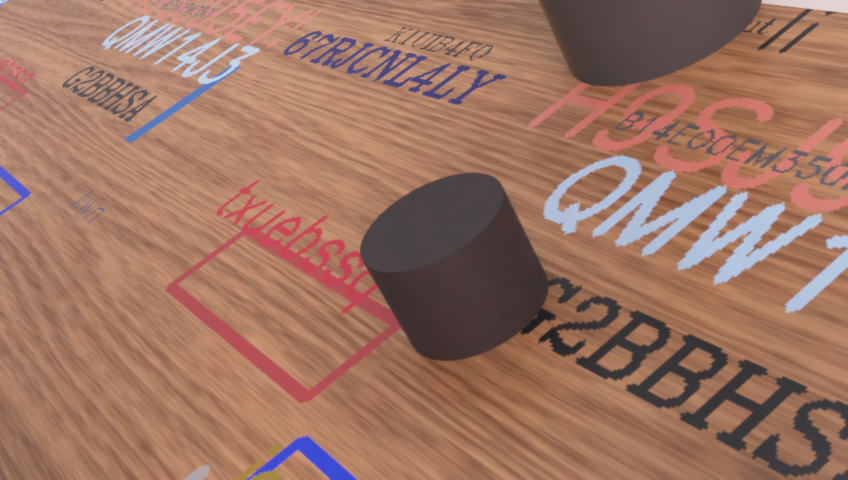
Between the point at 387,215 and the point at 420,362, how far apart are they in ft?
0.117

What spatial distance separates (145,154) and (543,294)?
24.3cm

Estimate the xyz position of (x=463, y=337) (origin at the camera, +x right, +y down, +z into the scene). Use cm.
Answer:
(0.9, 2.2, 28.2)

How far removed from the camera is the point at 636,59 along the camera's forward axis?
35.0 centimetres

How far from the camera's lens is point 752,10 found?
13.95 inches

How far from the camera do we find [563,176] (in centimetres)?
33.1

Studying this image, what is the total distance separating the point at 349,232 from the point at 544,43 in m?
0.097

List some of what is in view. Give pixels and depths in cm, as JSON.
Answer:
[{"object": "cylinder", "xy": [456, 266], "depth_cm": 27.2}]

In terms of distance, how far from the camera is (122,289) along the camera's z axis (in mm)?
397

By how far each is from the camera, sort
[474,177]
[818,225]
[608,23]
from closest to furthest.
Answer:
[818,225] → [474,177] → [608,23]

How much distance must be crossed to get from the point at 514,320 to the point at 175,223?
6.82 inches

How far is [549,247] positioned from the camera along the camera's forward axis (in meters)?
0.307

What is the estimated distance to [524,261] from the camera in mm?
284

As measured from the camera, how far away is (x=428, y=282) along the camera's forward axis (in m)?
0.274

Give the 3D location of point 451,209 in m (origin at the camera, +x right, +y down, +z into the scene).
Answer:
(0.006, -0.007, 0.287)

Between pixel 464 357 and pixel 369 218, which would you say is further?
pixel 369 218

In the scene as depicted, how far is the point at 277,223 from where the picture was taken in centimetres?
38.5

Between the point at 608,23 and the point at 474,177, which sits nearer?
the point at 474,177
